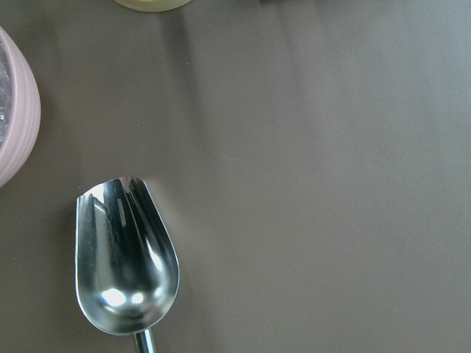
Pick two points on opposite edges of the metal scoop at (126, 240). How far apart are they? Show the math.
Physical size ≈ 14.7 cm
Edge pixels: (126, 177), (126, 334)
Size in pixels = 334 - 177 = 157 px
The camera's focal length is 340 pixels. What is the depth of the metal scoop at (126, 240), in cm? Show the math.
Distance = focal length * physical size / size in pixels = 340 * 14.7 / 157 = 31.8 cm
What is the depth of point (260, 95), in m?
0.358
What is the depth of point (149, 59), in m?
0.360
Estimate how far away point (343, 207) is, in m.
0.353
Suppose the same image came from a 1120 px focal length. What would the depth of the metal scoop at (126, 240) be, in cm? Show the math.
Distance = focal length * physical size / size in pixels = 1120 * 14.7 / 157 = 104.9 cm
